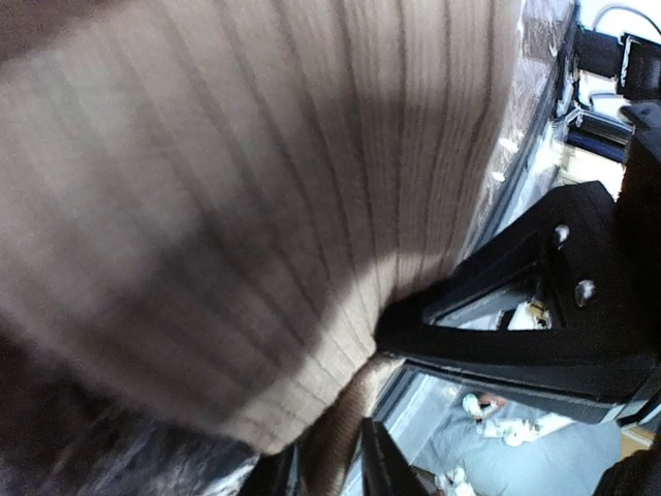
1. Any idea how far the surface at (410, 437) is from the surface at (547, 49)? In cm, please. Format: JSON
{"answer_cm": 37.8}
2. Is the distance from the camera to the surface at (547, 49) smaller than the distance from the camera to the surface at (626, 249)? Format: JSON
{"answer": false}
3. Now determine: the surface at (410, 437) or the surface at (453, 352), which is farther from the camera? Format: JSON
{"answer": "surface at (410, 437)"}
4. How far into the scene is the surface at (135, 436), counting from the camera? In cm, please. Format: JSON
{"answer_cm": 5.4}
